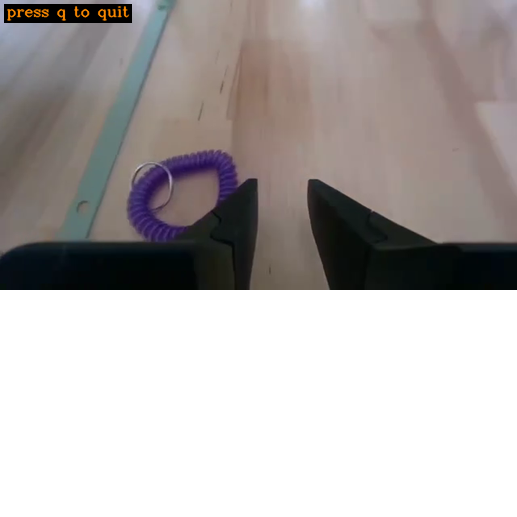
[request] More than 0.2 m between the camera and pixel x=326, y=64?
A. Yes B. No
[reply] B
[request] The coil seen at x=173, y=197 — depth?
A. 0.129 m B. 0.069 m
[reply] A
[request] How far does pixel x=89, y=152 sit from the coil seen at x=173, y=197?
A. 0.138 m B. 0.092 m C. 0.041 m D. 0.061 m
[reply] D
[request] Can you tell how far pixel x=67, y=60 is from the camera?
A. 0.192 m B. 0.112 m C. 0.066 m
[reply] A
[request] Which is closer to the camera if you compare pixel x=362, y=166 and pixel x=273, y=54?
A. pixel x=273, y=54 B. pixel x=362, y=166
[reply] B
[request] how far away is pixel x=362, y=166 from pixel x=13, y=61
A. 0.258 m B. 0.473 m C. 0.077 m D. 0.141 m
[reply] A
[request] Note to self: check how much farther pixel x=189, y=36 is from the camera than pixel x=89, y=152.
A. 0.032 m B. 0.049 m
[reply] B
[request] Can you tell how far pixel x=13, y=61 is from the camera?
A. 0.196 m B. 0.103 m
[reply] A
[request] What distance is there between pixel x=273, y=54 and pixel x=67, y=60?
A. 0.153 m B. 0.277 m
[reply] A
